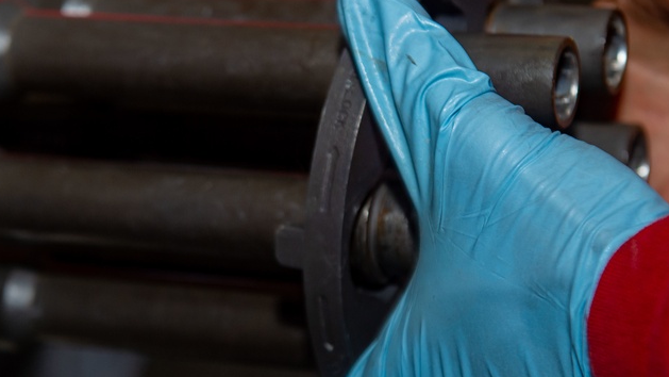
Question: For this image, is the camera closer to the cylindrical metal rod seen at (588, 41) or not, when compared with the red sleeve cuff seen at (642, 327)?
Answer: No

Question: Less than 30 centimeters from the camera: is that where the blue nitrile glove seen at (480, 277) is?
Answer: No

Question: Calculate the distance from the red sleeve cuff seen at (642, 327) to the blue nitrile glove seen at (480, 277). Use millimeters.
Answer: A string stretched from the red sleeve cuff seen at (642, 327) to the blue nitrile glove seen at (480, 277) would measure 66 millimeters.

